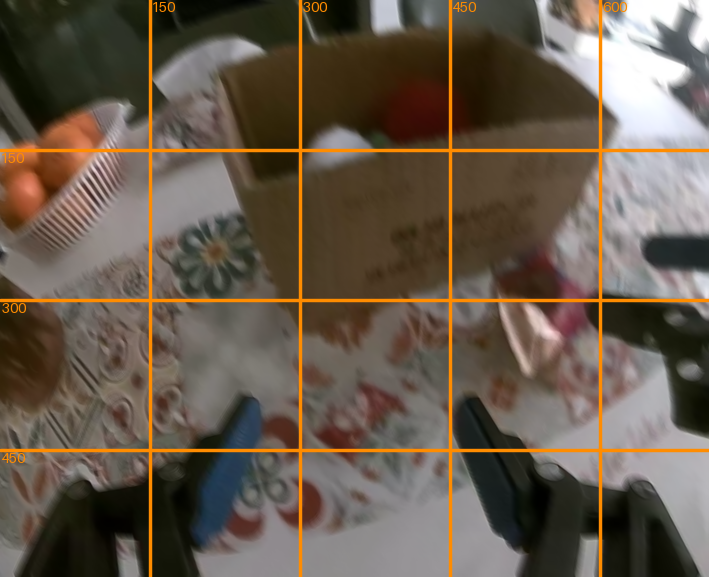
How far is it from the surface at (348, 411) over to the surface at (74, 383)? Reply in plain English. The actual distance between the surface at (348, 411) and the surface at (74, 383) is close to 27.4 centimetres.
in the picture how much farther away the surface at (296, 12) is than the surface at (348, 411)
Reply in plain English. The offset in depth of the surface at (296, 12) relative to the surface at (348, 411) is 21.0 centimetres.
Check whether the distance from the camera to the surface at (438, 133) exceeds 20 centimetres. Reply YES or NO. YES
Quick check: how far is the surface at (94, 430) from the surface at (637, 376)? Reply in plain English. Taking depth into account, the surface at (94, 430) and the surface at (637, 376) are 48.4 centimetres apart.
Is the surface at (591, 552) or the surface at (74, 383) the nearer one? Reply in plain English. Between the surface at (74, 383) and the surface at (591, 552), the nearer to the camera turns out to be the surface at (591, 552).
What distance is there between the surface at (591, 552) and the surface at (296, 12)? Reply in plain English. As the crow flies, the surface at (591, 552) to the surface at (296, 12) is 74.9 centimetres.
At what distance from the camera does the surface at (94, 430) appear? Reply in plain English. The surface at (94, 430) appears at a camera distance of 22.9 centimetres.
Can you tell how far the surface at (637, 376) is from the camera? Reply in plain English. From the look of it, the surface at (637, 376) is 22.5 centimetres from the camera.
